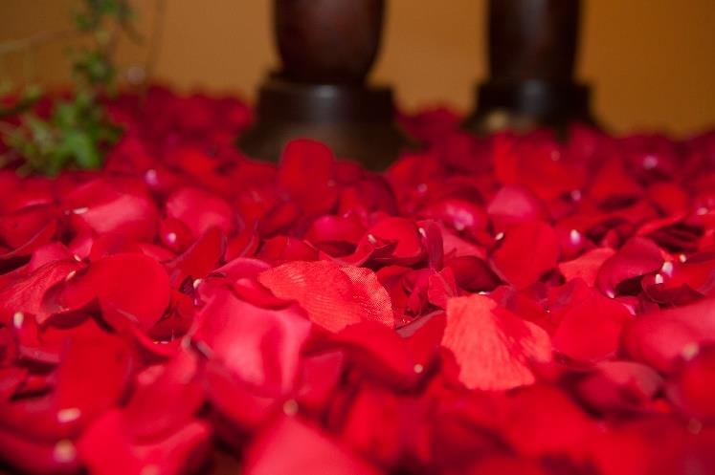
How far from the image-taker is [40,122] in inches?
31.0

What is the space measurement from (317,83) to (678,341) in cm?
57

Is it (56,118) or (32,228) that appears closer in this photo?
(32,228)

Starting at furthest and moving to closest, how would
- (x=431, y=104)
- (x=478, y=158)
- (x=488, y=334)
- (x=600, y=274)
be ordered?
1. (x=431, y=104)
2. (x=478, y=158)
3. (x=600, y=274)
4. (x=488, y=334)

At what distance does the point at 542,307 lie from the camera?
0.45 metres

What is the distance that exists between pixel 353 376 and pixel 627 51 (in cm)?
147

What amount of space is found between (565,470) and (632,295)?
0.63ft

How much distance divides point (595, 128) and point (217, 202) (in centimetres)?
63

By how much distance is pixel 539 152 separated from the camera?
27.8 inches

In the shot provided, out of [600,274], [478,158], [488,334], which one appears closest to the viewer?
[488,334]

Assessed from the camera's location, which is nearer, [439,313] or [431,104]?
[439,313]

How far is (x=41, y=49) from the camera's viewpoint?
1541 mm

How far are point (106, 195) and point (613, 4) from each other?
1356 mm

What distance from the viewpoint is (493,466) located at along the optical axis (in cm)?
30

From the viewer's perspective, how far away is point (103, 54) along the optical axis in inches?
36.6

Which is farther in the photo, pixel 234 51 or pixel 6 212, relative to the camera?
pixel 234 51

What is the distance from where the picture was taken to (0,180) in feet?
2.06

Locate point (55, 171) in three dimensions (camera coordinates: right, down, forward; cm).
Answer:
(-30, -6, 78)

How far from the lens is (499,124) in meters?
1.00

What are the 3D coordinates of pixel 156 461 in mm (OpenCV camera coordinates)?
(-79, 88, 314)

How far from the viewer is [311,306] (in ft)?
1.33

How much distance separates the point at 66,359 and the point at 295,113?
524mm

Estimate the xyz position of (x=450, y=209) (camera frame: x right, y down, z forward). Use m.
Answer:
(0.07, -0.02, 0.56)
